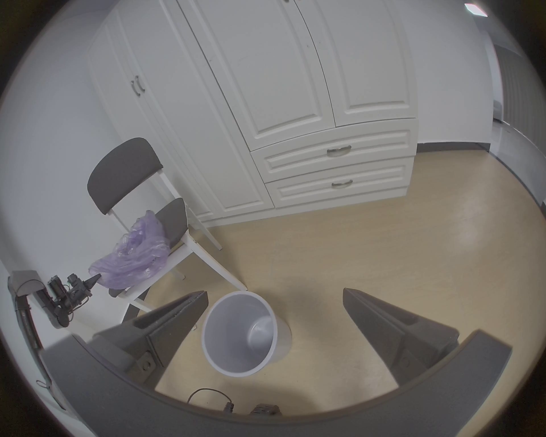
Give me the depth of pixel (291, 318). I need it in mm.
Around 498 millimetres

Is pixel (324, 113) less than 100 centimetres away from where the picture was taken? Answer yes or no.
Yes

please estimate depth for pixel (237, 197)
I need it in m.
Around 0.874 metres

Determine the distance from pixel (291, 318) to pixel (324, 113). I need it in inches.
Around 32.0 inches

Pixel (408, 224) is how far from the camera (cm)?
Around 57.0 centimetres

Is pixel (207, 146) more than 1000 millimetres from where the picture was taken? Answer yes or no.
No

